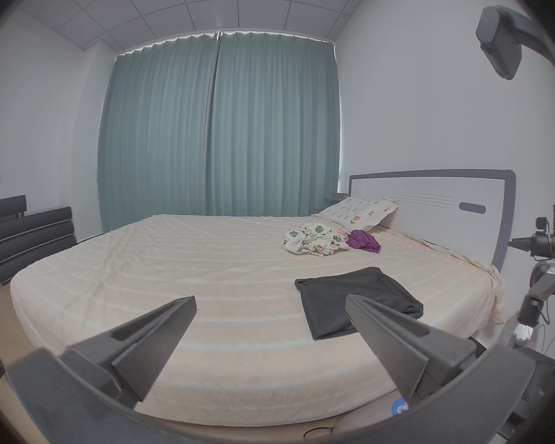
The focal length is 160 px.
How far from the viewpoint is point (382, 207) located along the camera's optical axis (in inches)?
42.23

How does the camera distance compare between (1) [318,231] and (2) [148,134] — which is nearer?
(1) [318,231]

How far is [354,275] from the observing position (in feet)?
1.566

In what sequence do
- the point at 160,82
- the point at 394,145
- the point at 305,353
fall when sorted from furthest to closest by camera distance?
the point at 160,82 → the point at 394,145 → the point at 305,353

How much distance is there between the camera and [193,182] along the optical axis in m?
1.721

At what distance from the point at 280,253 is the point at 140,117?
2.370 m

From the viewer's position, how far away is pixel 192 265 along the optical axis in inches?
21.33

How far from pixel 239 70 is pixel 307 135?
3.925ft

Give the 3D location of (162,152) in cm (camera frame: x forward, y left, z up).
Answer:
(159.2, 136.2, 82.5)

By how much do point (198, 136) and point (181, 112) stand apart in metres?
0.403

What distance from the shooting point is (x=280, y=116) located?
1730 millimetres

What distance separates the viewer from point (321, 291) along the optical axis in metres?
0.414

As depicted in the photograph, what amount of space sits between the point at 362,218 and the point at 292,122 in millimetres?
1406

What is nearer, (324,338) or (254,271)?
(324,338)

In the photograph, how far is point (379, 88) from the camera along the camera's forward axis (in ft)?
3.477

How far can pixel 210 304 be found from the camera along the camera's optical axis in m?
0.363

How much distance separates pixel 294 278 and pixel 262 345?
0.889ft

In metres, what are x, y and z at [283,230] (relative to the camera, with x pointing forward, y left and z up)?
(1.102, -0.038, -0.059)

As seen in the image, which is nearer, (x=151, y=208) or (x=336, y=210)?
(x=336, y=210)

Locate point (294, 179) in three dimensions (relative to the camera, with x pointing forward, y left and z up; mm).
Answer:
(1929, -210, 504)

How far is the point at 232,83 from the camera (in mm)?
1549

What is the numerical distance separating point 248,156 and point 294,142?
0.569 m

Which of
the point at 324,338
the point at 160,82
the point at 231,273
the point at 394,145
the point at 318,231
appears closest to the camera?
the point at 324,338
